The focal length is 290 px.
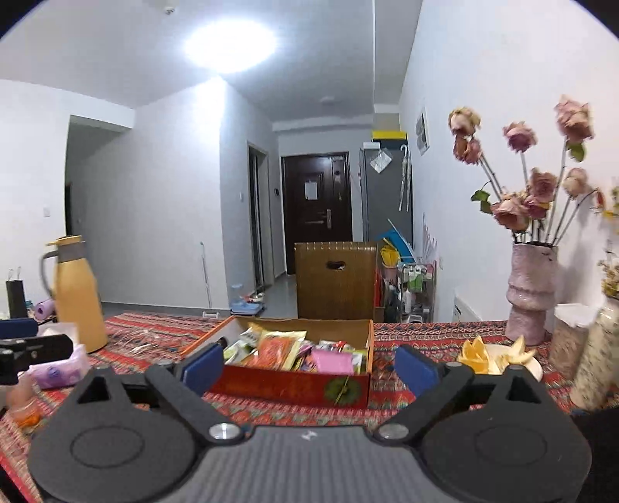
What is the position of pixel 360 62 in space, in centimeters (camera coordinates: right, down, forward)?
(53.7, -234.2, 243.1)

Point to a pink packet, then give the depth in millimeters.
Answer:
(332, 361), 474 millimeters

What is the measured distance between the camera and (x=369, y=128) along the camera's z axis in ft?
14.251

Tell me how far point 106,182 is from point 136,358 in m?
3.702

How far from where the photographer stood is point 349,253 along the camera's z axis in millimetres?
1346

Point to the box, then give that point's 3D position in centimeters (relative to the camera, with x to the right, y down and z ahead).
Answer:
(290, 382), at (-3.1, 15.9, 42.4)

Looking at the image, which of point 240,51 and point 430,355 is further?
point 240,51

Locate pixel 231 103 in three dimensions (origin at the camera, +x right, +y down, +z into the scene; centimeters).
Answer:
(-94.7, -208.8, 286.1)

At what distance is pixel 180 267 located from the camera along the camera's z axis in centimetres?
304.8

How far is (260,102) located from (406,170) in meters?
2.286

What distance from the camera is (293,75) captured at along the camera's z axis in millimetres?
2742

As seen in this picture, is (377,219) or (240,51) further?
(377,219)

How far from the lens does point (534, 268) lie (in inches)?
19.37

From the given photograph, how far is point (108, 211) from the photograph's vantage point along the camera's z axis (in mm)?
3088

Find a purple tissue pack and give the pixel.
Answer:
(58, 367)

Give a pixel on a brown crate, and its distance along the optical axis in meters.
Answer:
(334, 279), 1.348 meters

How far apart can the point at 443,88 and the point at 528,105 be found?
1.002 metres

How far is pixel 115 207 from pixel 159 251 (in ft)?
3.256

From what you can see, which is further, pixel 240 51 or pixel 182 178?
pixel 182 178

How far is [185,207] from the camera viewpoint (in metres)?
2.886

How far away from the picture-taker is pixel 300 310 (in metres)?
1.390

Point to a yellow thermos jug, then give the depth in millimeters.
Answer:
[77, 293], 559 millimeters
